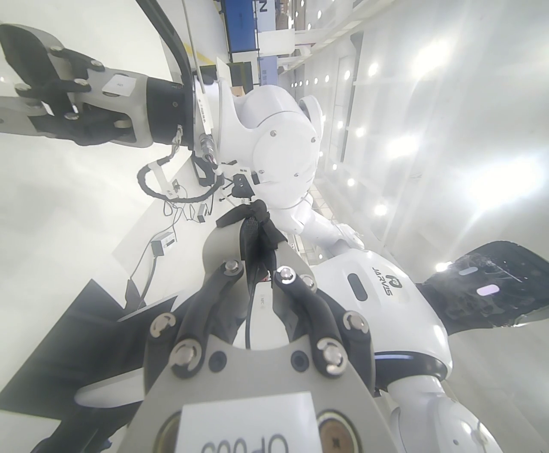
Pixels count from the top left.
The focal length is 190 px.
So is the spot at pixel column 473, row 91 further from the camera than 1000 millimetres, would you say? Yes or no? yes
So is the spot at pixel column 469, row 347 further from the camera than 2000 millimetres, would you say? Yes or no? yes
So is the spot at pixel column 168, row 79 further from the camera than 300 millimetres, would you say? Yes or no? yes
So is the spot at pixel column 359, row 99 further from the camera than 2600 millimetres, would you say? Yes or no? yes
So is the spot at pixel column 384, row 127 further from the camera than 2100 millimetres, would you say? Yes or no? yes
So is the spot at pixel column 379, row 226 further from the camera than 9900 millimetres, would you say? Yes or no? no
